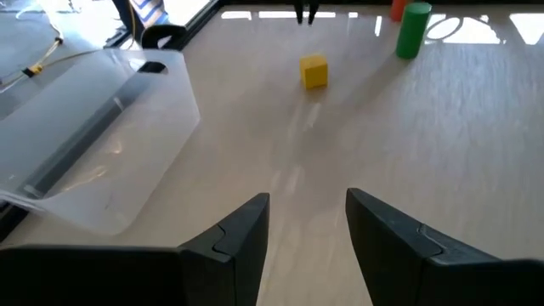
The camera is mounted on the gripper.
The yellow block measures 0.033 meters across.
